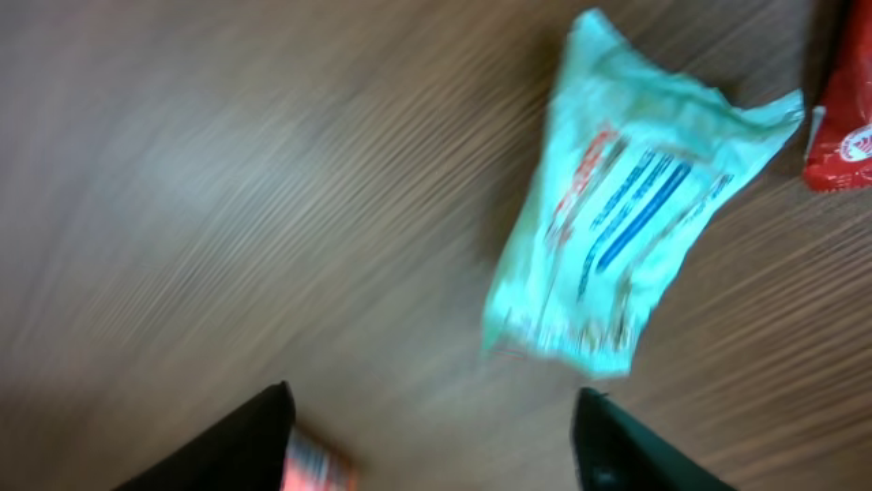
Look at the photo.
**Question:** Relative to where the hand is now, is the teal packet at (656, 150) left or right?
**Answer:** That's right.

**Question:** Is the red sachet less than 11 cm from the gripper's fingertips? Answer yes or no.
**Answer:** no

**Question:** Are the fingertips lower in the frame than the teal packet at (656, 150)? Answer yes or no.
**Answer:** Yes.

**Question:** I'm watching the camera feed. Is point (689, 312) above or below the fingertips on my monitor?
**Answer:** Point (689, 312) appears above the fingertips in the image.

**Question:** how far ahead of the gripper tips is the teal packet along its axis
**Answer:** The teal packet: 6.4 cm.

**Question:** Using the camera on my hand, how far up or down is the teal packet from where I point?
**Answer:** Offset is 4.1 cm up.

